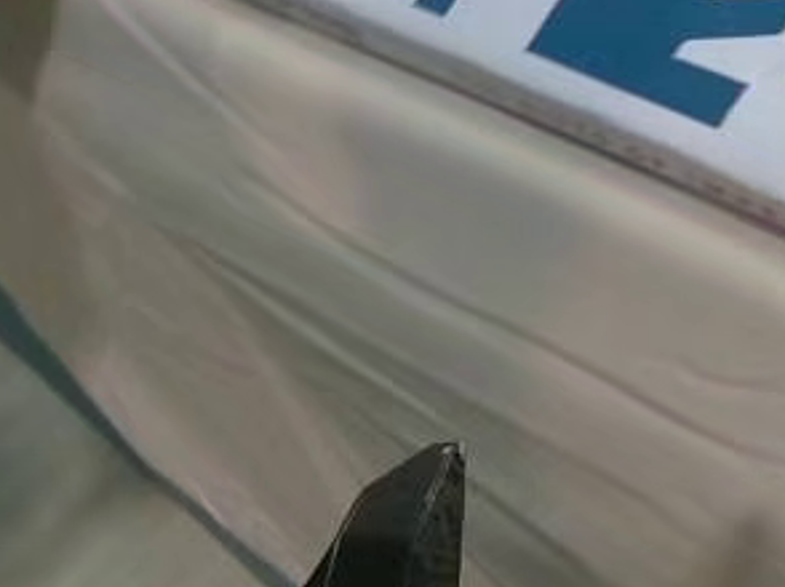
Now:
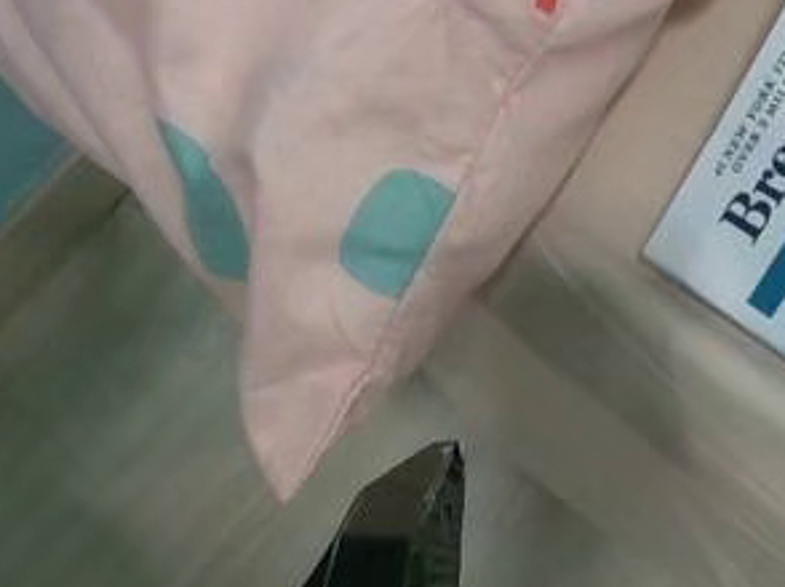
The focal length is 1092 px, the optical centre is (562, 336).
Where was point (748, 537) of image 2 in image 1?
[330, 370]
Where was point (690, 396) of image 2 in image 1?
[231, 112]
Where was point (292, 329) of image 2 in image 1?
out of view
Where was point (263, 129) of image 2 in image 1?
out of view
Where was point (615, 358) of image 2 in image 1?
[153, 99]
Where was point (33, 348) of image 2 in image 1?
out of view
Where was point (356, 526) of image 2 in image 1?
on the gripper
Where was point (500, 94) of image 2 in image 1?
out of view
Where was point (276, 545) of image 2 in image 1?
out of view
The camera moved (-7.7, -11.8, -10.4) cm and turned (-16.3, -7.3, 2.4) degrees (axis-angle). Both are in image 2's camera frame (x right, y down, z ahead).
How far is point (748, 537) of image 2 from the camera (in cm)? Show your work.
Same point in image 1: (330, 370)
Lens distortion: small
Without the rotation = (330, 370) rotated by (16.3, 7.3, -2.4) degrees = (463, 62)
Parallax in y = 62 − 537 = -475 px
Pixels from centre = 62 − 336 = -274 px
Depth = (focal length × move down − pixels from centre × move ahead) ÷ parallax = (1092 × (-11.8) − (-274) × (-10.4)) ÷ (-475) = (-12885.6 − 2849.6) ÷ (-475) = -15735.2 ÷ (-475) = 33.1 cm
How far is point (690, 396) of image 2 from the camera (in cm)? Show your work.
Same point in image 1: (231, 112)
Lens distortion: small
Without the rotation = (231, 112) rotated by (16.3, 7.3, -2.4) degrees = (336, -216)
Parallax in y = -216 − 396 = -612 px
Pixels from centre = -216 − 336 = -552 px
Depth = (focal length × move down − pixels from centre × move ahead) ÷ parallax = (1092 × (-11.8) − (-552) × (-10.4)) ÷ (-612) = (-12885.6 − 5740.8) ÷ (-612) = -18626.4 ÷ (-612) = 30.4 cm
